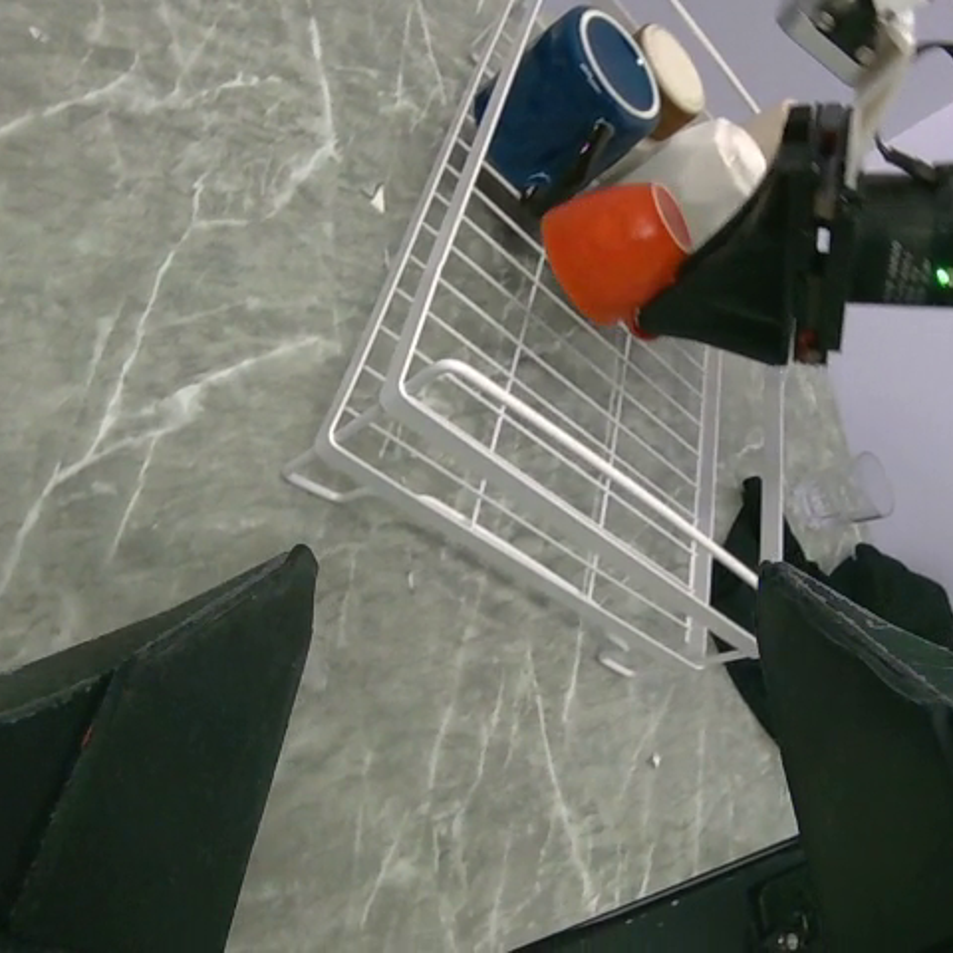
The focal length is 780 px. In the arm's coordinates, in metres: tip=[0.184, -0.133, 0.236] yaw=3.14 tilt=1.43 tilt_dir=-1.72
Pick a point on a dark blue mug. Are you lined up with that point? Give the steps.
Dark blue mug: pixel (582, 104)
Where the gripper would land, going straight down: (119, 719)
Error right in the image ≈ 0.114 m
Error up in the image ≈ 0.343 m
Image right, in the arm's axes = (cos(yaw), sin(yaw)) = (cos(3.14), sin(3.14)) = (-1.000, 0.002)
Image up, in the arm's axes = (-sin(yaw), cos(yaw)) = (-0.002, -1.000)
Move = error right × image right + error up × image up = 0.114 × (-1.000, 0.002) + 0.343 × (-0.002, -1.000) = (-0.115, -0.343) m
Goal = tip + move = (0.184, -0.133) + (-0.115, -0.343) = (0.069, -0.476) m
Distance to move = √((-0.115)² + (-0.343)²) = 0.362 m
Lined up (within 0.02 m)? 0.362 ≥ 0.02, so no
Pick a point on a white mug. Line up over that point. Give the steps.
White mug: pixel (711, 163)
Where the gripper would land, going straight down: (119, 719)
Error right in the image ≈ 0.192 m
Error up in the image ≈ 0.334 m
Image right, in the arm's axes = (cos(yaw), sin(yaw)) = (cos(3.14), sin(3.14)) = (-1.000, 0.002)
Image up, in the arm's axes = (-sin(yaw), cos(yaw)) = (-0.002, -1.000)
Move = error right × image right + error up × image up = 0.192 × (-1.000, 0.002) + 0.334 × (-0.002, -1.000) = (-0.193, -0.334) m
Goal = tip + move = (0.184, -0.133) + (-0.193, -0.334) = (-0.009, -0.467) m
Distance to move = √((-0.193)² + (-0.334)²) = 0.386 m
Lined up to begin with (within 0.02 m)? 0.386 ≥ 0.02, so no
